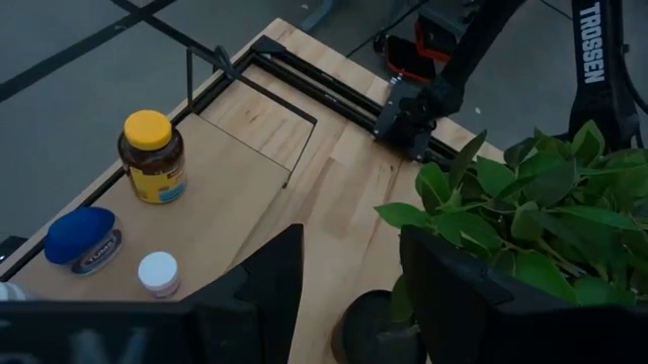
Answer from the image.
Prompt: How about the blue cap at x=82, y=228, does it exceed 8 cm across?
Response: nope

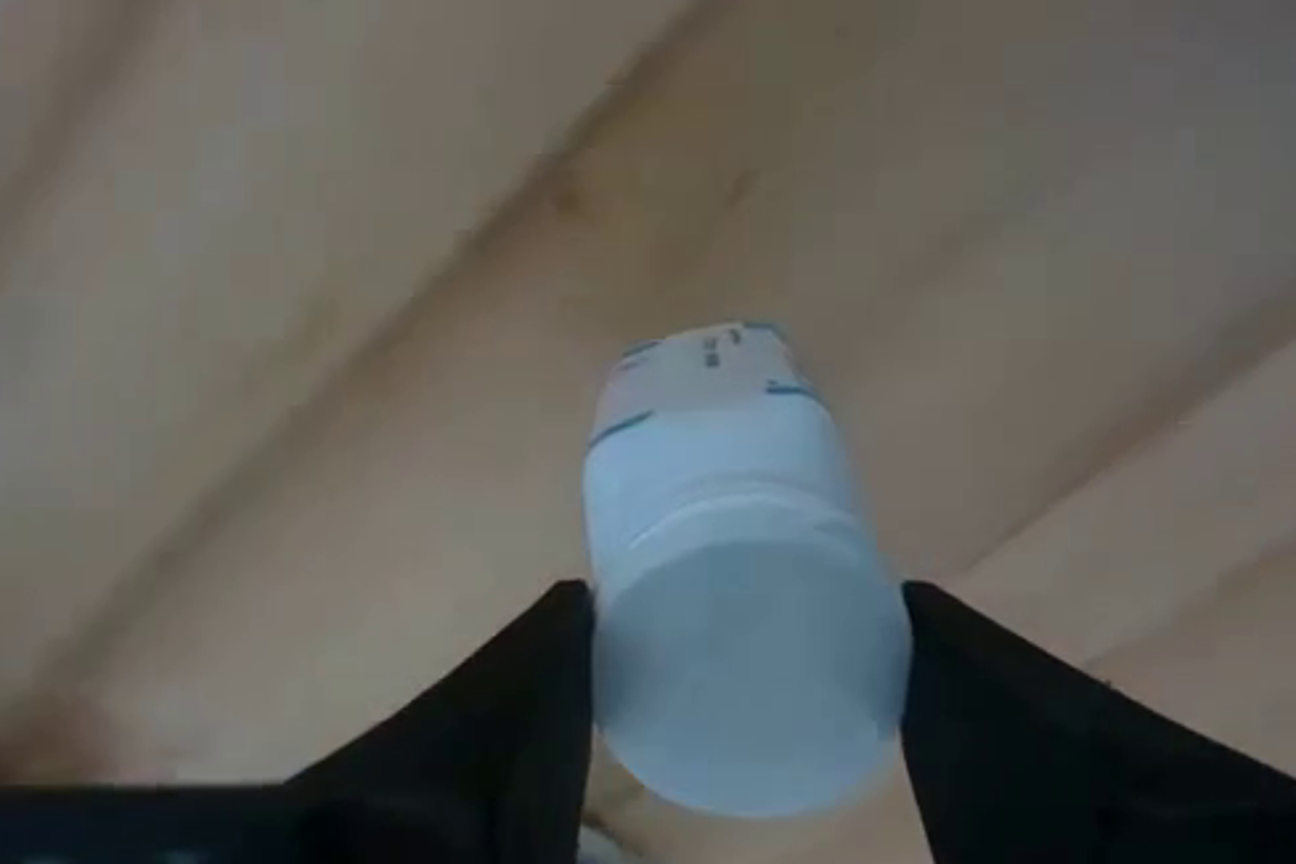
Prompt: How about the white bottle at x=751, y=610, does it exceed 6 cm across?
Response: nope

